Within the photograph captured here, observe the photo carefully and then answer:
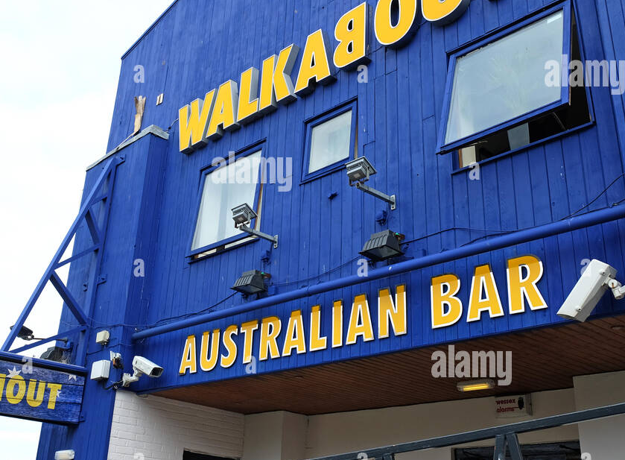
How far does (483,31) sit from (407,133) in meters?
1.32

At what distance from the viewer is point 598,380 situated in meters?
7.37

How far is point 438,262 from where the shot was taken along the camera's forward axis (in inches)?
261

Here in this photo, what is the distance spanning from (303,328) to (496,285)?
2.45 m

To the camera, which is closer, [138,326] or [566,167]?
[566,167]

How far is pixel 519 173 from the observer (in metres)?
6.62

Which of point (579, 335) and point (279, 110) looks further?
point (279, 110)

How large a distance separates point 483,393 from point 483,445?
0.62m

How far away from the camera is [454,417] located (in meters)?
8.97

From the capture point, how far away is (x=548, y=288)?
603 cm

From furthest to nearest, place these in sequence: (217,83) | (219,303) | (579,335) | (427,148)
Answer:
(217,83) → (219,303) → (427,148) → (579,335)

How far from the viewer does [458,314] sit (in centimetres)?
657

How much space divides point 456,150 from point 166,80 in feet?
23.8

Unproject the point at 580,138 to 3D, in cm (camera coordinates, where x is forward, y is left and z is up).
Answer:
(626, -234, 81)

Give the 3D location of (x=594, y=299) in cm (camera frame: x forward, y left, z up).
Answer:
(551, -215, -53)

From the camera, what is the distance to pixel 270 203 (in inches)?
363

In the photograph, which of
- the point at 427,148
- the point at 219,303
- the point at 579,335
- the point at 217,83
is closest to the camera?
the point at 579,335

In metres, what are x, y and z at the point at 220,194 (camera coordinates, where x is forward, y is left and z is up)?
(10.22, 1.39, 0.54)

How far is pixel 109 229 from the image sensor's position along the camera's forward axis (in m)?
11.7

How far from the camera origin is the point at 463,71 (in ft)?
24.5

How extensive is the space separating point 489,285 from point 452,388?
94.6 inches

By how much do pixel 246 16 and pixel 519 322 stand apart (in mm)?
7279

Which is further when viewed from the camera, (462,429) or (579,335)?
(462,429)
